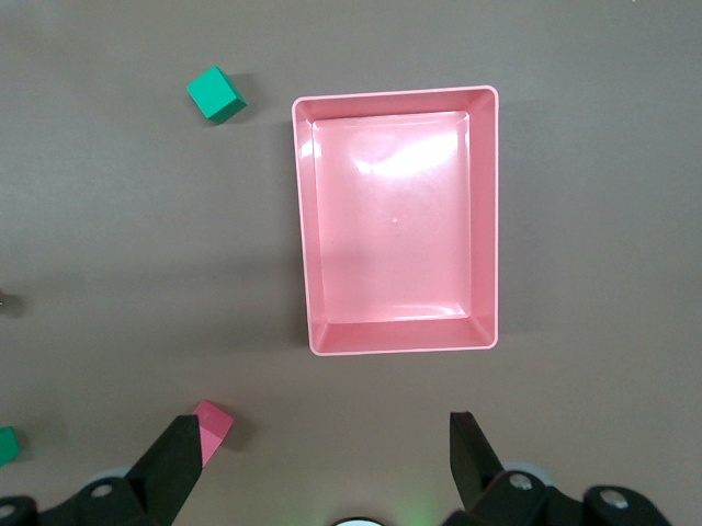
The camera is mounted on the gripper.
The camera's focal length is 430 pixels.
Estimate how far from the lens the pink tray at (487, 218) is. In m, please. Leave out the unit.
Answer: 0.543
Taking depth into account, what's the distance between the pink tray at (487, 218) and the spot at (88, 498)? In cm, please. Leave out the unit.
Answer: 51.4
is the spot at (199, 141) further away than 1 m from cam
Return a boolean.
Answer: false
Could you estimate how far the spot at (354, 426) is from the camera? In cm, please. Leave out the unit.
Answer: 67.8
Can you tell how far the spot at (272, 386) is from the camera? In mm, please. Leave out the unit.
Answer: 671
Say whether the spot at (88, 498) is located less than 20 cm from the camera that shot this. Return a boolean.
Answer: true
